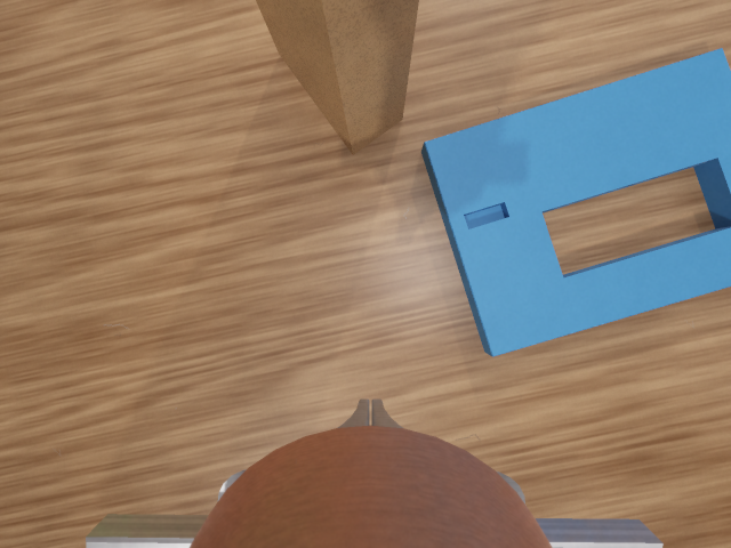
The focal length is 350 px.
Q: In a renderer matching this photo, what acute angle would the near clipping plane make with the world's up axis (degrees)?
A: Approx. 87 degrees.
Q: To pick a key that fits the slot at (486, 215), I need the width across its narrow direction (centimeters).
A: Approx. 0.8 centimeters.
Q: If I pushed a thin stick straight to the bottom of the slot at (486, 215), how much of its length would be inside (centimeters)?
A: Approx. 0.7 centimeters.
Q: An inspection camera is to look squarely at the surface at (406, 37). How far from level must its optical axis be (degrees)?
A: Approx. 0 degrees.
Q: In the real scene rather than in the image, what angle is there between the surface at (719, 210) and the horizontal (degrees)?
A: Approx. 90 degrees.
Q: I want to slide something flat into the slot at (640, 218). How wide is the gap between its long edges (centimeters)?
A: Approx. 3.7 centimeters.
